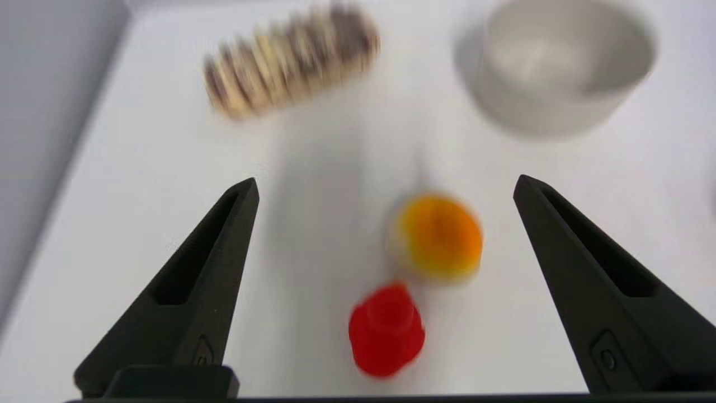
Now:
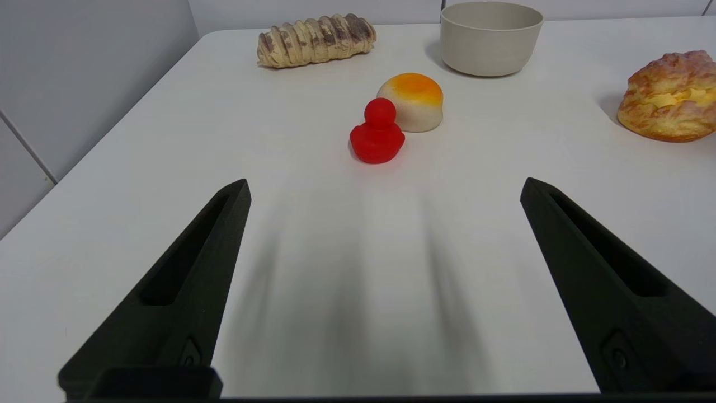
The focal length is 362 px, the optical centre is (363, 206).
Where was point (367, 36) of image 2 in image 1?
[364, 48]
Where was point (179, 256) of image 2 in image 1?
on the gripper
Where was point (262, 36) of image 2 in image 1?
[209, 72]
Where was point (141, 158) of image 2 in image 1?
[73, 342]
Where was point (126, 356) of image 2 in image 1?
on the gripper
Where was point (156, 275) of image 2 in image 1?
on the gripper
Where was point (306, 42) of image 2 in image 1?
[274, 78]
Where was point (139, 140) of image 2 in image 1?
[66, 295]
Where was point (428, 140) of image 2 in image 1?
[456, 303]
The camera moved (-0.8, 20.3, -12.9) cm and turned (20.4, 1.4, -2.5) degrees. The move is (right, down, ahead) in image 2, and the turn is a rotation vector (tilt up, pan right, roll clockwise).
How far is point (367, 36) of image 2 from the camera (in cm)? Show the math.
Match in image 1: (364, 48)
Lens distortion: small
Corrected for the turn = (364, 48) rotated by (-20.4, -1.4, 2.5) degrees = (359, 186)
Parallax in y = 186 - 36 = 150 px
Pixels from centre = 186 - 206 = -20 px
Depth = (focal length * move down - pixels from centre * move ahead) / parallax = (362 * 20.3 - (-20) * (-12.9)) / 150 = (7348.6 - 258) / 150 = 7090.6 / 150 = 47.3 cm
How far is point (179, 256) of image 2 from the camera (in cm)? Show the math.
Match in image 1: it moves with the camera, so can't triangulate
Depth ≈ 8.7 cm
